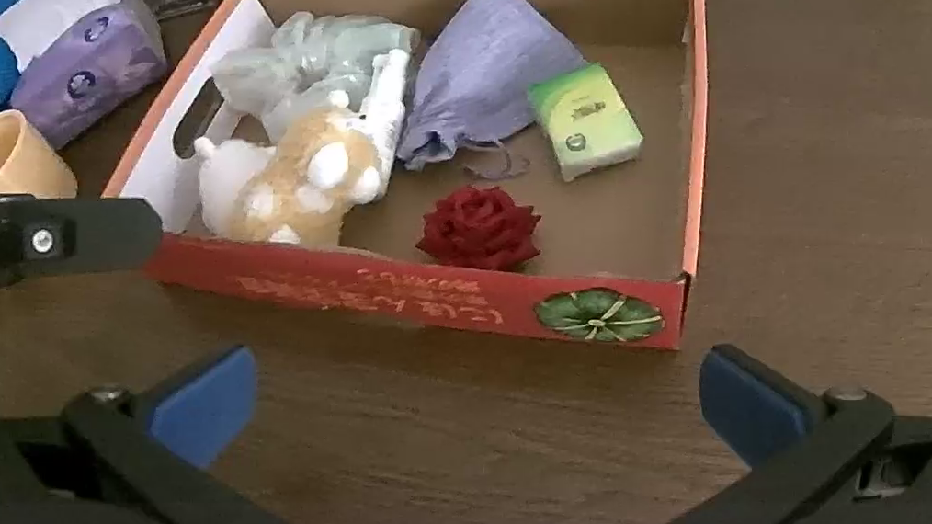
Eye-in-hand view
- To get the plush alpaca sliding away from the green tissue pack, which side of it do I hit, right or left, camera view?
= right
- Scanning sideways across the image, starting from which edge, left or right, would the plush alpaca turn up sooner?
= left
